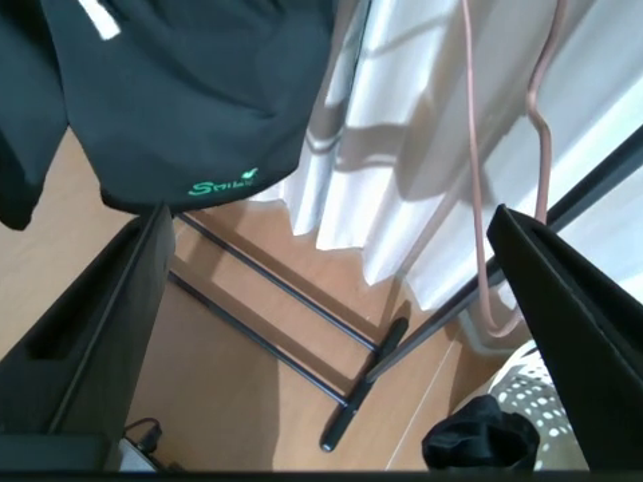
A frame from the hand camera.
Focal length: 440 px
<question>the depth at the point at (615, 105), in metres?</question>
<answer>Estimated at 0.522 metres.</answer>
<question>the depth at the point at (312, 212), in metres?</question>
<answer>Estimated at 1.164 metres.</answer>
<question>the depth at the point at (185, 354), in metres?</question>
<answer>Estimated at 1.131 metres.</answer>
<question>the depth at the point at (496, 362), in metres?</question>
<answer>Estimated at 1.211 metres.</answer>
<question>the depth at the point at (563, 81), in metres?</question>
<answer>Estimated at 0.561 metres.</answer>
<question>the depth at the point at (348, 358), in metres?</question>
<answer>Estimated at 1.173 metres.</answer>
